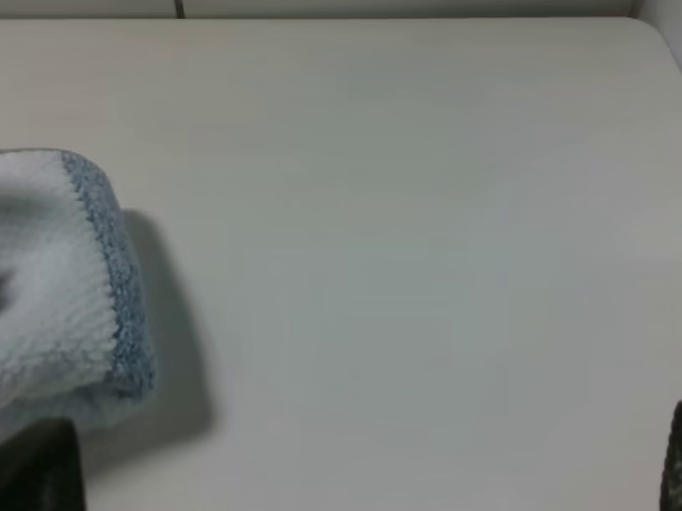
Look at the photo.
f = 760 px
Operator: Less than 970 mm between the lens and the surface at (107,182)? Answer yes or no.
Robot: yes
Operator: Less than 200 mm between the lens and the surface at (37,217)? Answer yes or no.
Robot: no
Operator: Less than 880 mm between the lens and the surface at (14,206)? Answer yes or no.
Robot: yes
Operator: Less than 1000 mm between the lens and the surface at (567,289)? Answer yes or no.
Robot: yes
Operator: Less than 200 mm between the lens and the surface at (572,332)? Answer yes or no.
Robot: no
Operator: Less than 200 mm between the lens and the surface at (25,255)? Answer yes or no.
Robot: no
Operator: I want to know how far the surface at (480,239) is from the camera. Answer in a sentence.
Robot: The camera is separated from the surface at (480,239) by 497 mm.
